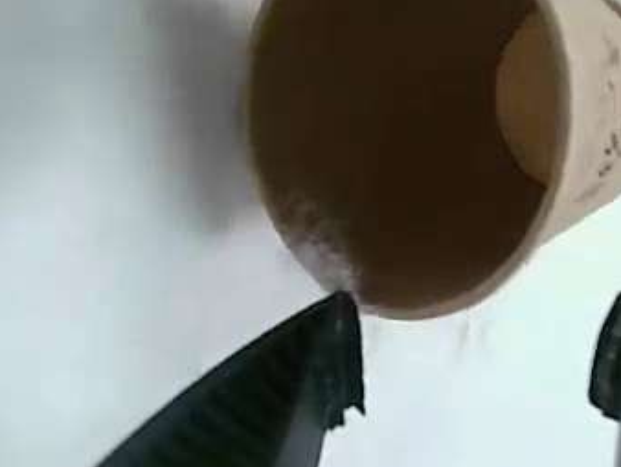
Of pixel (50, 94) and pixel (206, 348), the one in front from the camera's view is pixel (50, 94).
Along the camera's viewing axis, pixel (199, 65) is 17 centimetres out.
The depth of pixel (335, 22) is 17 centimetres.
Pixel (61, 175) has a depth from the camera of 15 centimetres.
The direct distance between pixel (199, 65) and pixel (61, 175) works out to 3 centimetres.
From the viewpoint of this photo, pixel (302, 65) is 17 centimetres away.
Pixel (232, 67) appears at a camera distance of 17 centimetres.
